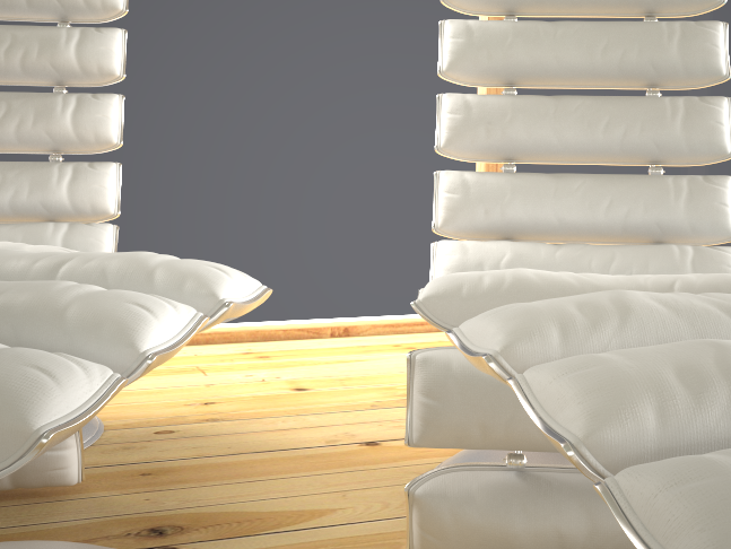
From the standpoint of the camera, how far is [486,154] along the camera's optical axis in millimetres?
1909

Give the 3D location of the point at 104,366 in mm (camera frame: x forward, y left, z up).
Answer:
(879, 223, -78)

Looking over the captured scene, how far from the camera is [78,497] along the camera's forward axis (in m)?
1.64

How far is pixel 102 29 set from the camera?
221 cm

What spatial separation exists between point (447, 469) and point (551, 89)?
2010mm

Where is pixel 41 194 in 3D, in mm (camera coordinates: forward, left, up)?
(2103, 674, 167)

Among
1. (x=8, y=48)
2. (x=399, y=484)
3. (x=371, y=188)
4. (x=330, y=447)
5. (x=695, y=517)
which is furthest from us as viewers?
(x=371, y=188)

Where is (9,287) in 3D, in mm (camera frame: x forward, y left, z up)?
(1013, 353, -12)

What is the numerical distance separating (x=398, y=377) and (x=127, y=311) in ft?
5.09

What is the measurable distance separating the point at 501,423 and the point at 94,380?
57 centimetres

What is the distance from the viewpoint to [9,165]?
6.96ft

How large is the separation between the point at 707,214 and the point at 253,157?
1422mm

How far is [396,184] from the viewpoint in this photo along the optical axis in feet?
9.79

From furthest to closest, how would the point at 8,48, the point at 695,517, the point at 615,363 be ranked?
the point at 8,48
the point at 615,363
the point at 695,517

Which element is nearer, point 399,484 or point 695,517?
point 695,517

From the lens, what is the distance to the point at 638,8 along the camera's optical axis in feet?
6.41

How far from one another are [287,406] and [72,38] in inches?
36.6

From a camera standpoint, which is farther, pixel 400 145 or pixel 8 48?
pixel 400 145

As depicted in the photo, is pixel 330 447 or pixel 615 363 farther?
pixel 330 447

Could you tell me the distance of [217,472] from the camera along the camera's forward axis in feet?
5.79

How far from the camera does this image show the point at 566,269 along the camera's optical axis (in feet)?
5.79

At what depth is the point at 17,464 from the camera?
0.78 metres

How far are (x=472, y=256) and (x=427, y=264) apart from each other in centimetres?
126
